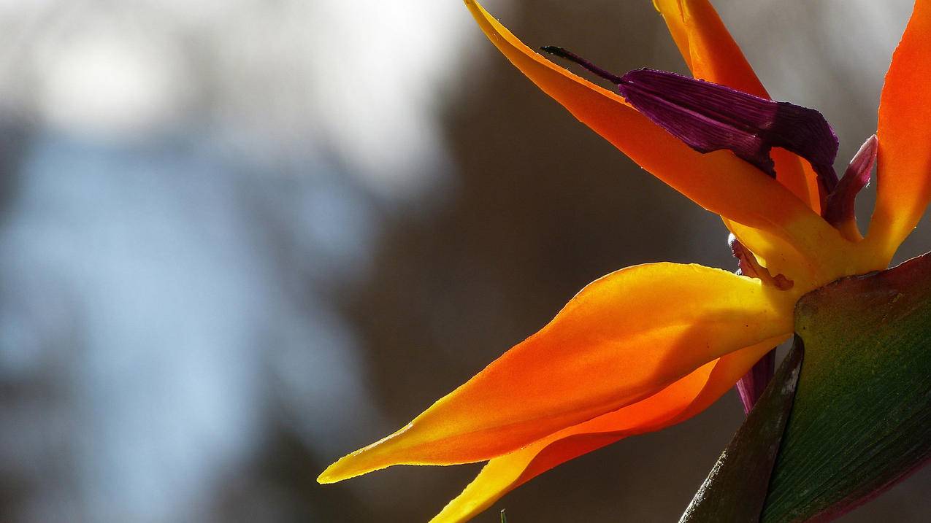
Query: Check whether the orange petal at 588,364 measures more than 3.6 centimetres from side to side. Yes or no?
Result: No
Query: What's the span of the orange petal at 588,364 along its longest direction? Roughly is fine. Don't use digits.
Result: Nine centimetres
